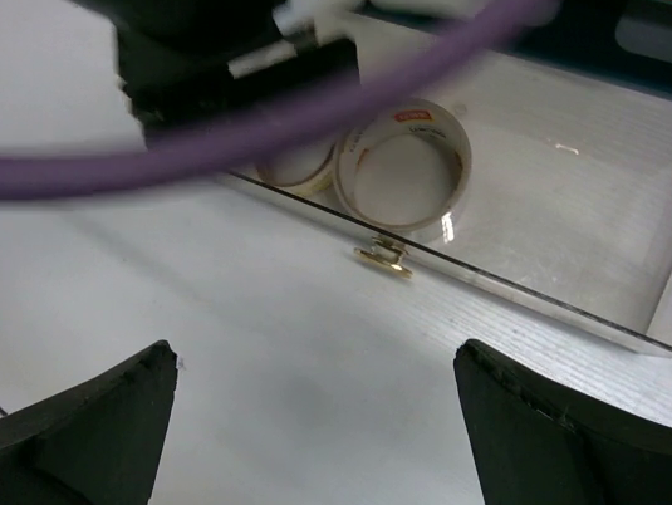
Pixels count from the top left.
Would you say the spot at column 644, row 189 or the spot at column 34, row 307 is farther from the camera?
spot at column 34, row 307
